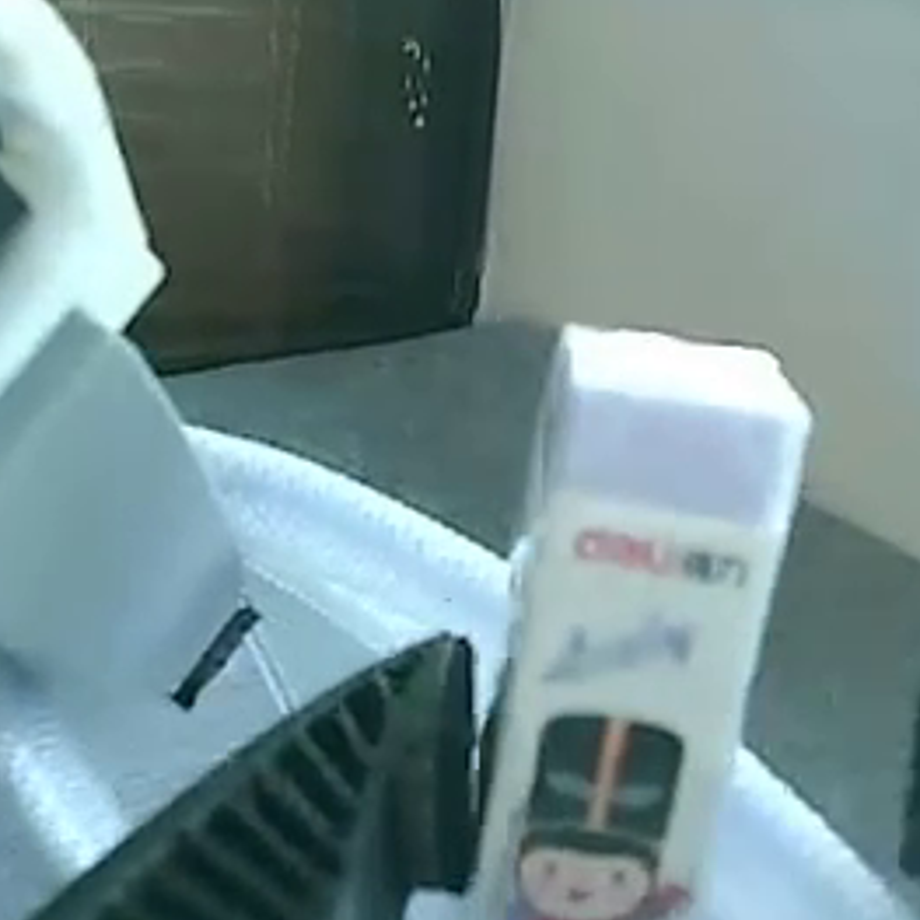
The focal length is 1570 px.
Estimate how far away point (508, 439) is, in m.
0.67
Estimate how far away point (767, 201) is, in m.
0.62
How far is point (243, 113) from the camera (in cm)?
68.5
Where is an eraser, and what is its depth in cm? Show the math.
Position in the image: (617, 732)
Edge pixels: (496, 724), (730, 771)
Span in the image = sqrt((730 - 496)**2 + (771 - 724)**2) = 239 px
Real span ~ 1.8 cm
Depth = focal length * real span / span in the image = 1570 * 1.8 / 239 = 11.8 cm
